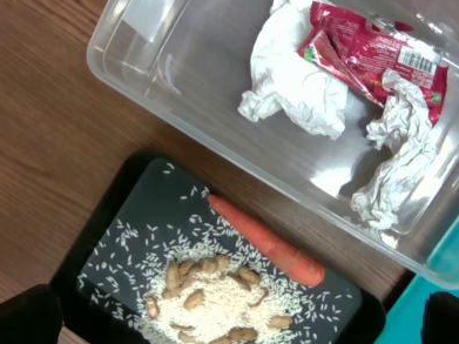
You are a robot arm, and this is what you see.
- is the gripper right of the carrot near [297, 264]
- no
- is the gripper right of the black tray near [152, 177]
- yes
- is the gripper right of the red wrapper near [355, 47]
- no
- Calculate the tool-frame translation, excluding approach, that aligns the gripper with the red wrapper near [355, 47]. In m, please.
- 0.091 m right / 0.027 m up
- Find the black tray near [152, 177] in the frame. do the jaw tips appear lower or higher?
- lower
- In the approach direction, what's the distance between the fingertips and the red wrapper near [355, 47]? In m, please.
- 0.251 m
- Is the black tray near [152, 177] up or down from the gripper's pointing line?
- down
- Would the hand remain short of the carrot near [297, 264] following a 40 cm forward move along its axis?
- no
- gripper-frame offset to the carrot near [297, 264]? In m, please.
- 0.049 m right / 0.155 m down / 0.202 m forward
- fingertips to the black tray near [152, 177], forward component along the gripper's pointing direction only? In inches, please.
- 10.3 in
